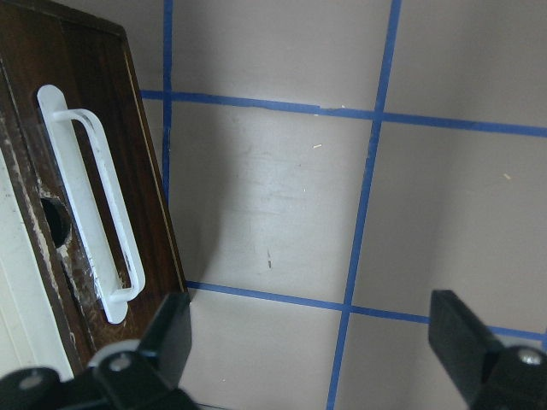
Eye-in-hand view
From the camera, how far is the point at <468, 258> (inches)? 18.1 in.
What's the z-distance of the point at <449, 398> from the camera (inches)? 20.1 in.
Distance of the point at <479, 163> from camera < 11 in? No.
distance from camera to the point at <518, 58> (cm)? 39.7 cm.
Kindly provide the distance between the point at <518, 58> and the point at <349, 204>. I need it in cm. 22.4 cm.
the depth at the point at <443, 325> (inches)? 5.2 in.
